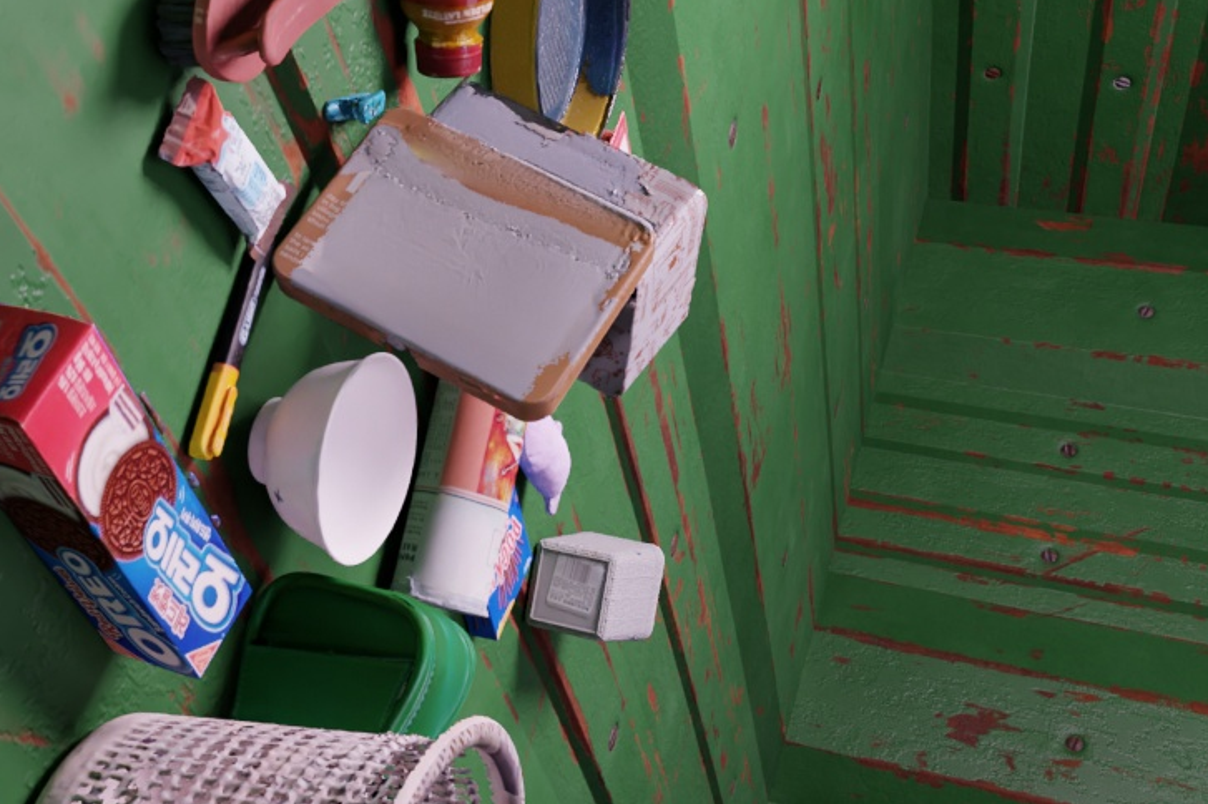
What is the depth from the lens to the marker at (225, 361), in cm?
79.4
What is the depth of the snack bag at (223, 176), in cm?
75.3
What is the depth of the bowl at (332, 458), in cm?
84.8
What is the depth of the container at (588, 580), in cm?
135.7
